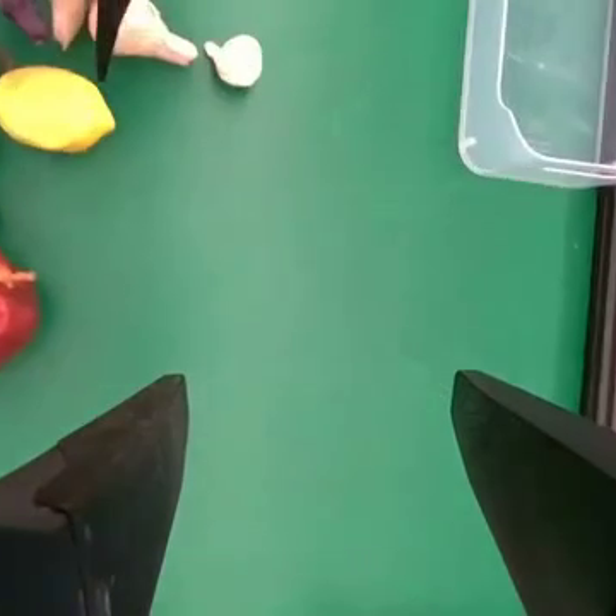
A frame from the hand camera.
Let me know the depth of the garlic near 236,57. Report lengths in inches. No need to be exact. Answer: Looks like 15 inches.
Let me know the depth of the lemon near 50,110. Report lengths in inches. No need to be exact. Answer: Looks like 13 inches.
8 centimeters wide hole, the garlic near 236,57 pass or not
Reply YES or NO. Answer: YES.
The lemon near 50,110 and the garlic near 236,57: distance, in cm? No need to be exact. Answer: Somewhere around 13 centimeters.
